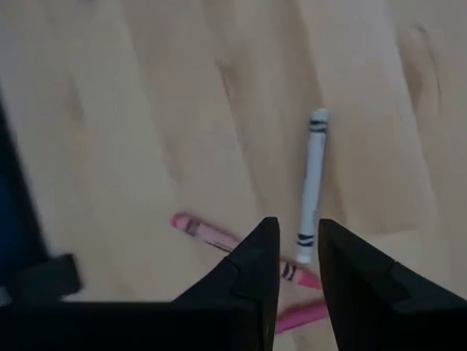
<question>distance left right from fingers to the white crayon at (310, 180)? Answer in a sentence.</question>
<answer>The left/right gap between the gripper fingers and the white crayon at (310, 180) measures 0.011 meters to the right.</answer>
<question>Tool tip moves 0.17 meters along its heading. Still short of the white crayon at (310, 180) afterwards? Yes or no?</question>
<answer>no</answer>
